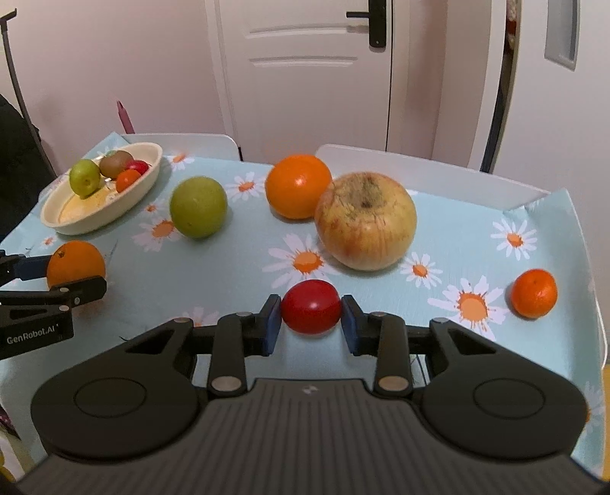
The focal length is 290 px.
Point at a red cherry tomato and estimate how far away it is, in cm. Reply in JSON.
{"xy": [311, 307], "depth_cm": 12.8}
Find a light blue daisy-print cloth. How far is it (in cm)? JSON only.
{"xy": [477, 244], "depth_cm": 22.5}
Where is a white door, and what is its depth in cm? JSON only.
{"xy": [305, 76], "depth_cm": 107.0}
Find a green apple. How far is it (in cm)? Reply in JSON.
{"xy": [198, 208], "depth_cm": 22.3}
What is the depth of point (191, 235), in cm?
23.3
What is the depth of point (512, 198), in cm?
24.1
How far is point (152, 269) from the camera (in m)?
0.22
